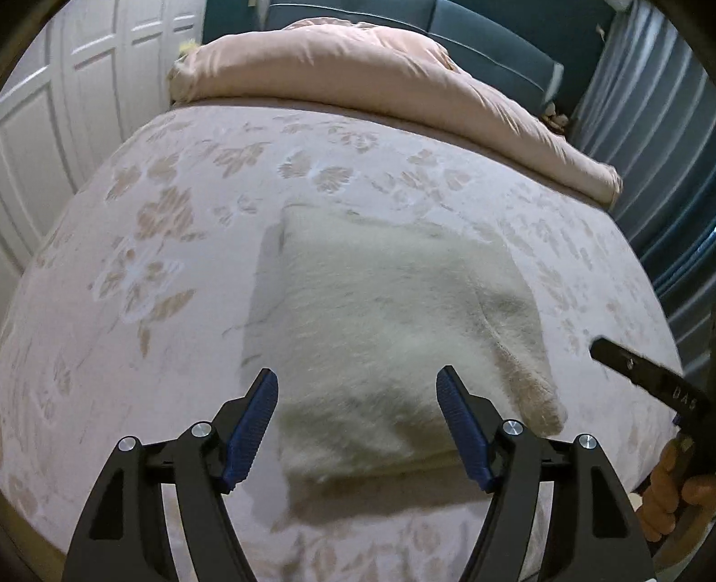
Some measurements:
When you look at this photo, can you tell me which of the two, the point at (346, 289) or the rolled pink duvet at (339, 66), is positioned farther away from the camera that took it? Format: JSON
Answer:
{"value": "rolled pink duvet at (339, 66)"}
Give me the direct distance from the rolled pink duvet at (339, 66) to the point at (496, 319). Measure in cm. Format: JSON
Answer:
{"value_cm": 68.9}
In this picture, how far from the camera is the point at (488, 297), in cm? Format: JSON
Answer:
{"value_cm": 24.0}
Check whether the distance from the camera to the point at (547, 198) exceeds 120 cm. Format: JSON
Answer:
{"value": false}
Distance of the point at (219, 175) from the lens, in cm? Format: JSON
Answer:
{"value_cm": 35.9}
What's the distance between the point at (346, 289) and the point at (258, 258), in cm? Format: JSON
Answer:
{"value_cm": 13.0}
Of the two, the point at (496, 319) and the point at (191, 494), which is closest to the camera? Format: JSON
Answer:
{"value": "point at (191, 494)"}
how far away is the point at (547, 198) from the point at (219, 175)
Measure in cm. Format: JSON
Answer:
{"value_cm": 83.4}
